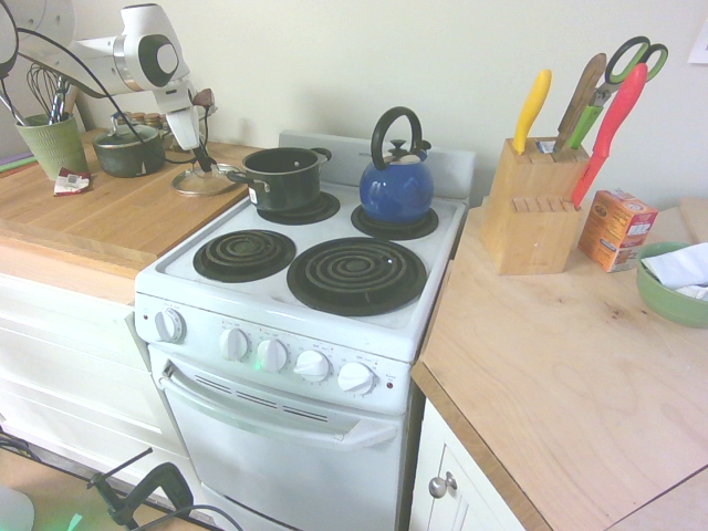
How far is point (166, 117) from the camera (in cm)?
84.7
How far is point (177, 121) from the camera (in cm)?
85.0
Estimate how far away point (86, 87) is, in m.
0.77
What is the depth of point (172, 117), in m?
0.85
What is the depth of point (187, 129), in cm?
86.1
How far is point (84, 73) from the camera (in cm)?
74.9
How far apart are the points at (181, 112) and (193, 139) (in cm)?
5.5
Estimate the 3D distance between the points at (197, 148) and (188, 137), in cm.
9.6
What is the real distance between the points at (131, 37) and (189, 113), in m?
0.16
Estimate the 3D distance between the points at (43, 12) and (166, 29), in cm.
31.9
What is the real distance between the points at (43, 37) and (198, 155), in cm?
43.6
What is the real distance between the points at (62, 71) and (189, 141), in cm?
23.1
